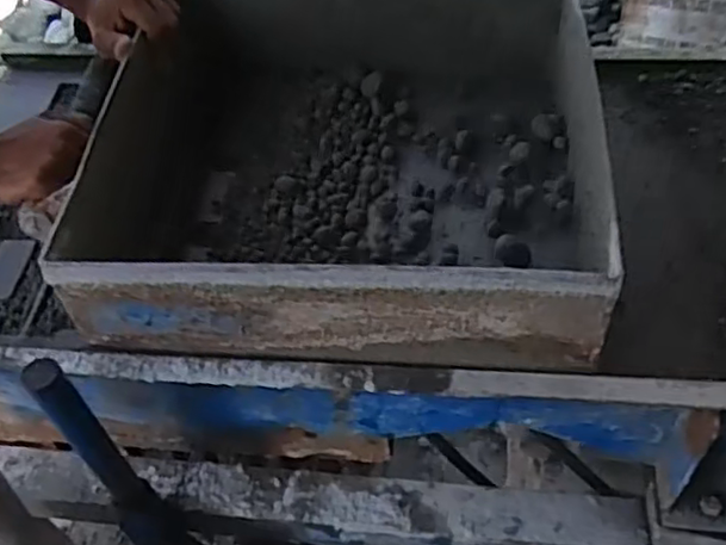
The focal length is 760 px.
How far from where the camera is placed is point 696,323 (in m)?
0.70

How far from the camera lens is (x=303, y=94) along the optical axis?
958 mm

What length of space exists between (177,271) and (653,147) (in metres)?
0.55

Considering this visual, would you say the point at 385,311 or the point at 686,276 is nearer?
the point at 385,311

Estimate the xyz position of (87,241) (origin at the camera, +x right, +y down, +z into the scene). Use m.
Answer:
(-0.244, -0.026, 0.678)

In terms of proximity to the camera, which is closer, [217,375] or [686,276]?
[217,375]

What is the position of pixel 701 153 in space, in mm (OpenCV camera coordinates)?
(370, -129, 833)

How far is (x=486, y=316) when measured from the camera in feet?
2.00

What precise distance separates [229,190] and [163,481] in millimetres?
349

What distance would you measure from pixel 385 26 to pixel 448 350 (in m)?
0.47

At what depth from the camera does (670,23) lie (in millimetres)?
1871

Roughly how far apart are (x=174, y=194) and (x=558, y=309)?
17.39 inches

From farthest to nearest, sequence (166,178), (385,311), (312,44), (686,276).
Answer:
(312,44) → (166,178) → (686,276) → (385,311)

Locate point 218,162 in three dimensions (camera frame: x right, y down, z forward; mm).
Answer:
(-164, -123, 874)

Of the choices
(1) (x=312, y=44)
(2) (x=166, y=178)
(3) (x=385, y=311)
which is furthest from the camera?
(1) (x=312, y=44)

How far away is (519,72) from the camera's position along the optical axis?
92.5 cm

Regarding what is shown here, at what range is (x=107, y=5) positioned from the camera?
0.85m

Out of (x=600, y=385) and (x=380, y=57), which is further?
(x=380, y=57)

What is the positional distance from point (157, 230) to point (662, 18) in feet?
5.11

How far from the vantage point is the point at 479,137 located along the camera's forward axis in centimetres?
87.4

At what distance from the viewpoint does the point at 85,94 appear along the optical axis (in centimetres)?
84.3

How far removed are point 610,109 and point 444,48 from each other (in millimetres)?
213

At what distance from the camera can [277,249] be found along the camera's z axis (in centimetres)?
78.4
